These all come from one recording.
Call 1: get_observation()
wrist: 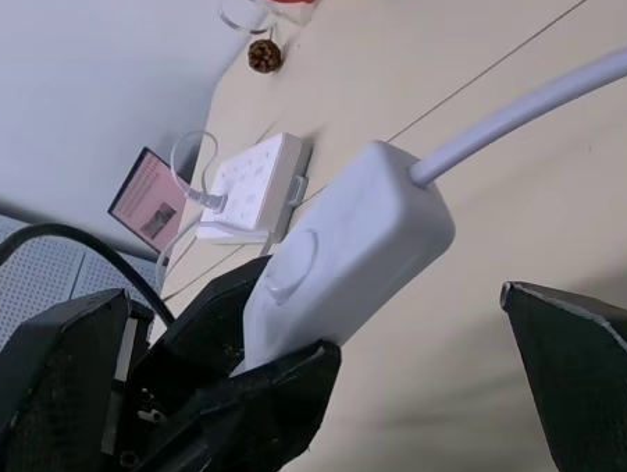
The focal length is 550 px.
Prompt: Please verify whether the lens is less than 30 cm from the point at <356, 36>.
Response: no

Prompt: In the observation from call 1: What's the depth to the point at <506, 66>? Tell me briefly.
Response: 27.5 cm, roughly.

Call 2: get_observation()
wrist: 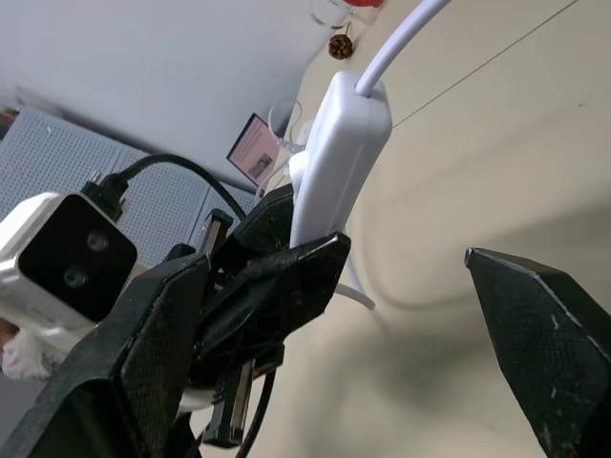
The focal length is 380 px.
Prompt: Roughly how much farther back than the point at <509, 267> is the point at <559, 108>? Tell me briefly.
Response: Approximately 10.6 cm.

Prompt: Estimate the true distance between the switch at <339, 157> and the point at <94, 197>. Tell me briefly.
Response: Around 12.8 cm, point to point.

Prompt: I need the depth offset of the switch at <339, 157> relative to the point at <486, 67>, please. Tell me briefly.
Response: My estimate is -17.4 cm.

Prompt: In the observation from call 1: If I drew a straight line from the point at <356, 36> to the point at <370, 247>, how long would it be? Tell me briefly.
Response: It comes to 40.7 cm.

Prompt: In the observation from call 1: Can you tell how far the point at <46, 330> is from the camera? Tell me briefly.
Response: It's roughly 7.1 cm from the lens.

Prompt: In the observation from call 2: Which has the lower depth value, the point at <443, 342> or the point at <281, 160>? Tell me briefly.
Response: It's the point at <443, 342>.

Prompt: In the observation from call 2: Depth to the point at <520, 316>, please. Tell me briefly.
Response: Depth: 7.8 cm.

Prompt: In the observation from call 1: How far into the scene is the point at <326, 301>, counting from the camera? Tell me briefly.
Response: Somewhere near 9.8 cm.

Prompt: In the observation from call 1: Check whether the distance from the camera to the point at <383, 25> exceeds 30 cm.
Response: yes

